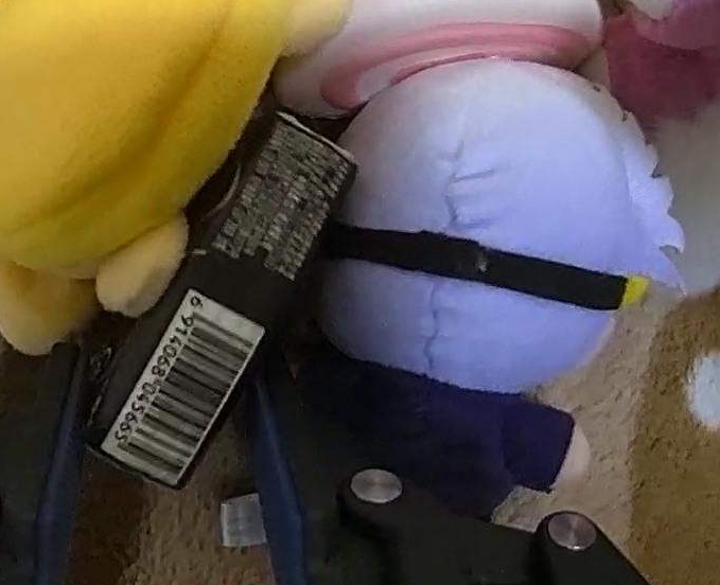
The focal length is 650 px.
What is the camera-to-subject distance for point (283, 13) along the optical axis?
8.8 cm

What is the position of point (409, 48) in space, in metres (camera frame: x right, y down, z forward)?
(0.011, -0.044, 0.116)

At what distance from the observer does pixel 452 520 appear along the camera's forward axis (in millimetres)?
82

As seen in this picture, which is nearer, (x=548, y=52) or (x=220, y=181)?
(x=220, y=181)

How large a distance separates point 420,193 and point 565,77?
0.137 ft

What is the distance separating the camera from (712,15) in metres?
0.101

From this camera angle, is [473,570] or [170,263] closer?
[473,570]

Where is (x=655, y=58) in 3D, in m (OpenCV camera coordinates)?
(0.068, -0.046, 0.127)

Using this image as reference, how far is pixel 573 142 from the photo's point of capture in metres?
0.112

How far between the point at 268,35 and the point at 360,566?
0.072 metres

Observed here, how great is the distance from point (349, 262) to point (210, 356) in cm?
3.0

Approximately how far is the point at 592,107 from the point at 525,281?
0.127ft

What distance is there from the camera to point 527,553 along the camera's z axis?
8.2 cm

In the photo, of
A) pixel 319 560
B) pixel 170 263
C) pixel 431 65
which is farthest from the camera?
pixel 431 65

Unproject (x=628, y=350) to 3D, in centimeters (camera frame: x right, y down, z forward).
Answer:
(7.1, 1.7, 16.2)

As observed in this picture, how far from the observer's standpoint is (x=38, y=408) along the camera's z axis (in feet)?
0.292

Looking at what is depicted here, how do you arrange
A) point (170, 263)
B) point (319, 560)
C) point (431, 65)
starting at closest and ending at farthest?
1. point (319, 560)
2. point (170, 263)
3. point (431, 65)

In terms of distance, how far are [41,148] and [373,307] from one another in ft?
0.200

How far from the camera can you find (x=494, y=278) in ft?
0.350

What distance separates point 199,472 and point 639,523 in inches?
4.50

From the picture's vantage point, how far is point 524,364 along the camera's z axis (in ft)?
0.379

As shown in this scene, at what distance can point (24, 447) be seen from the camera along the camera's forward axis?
8.2 centimetres

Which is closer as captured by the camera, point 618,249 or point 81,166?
point 81,166
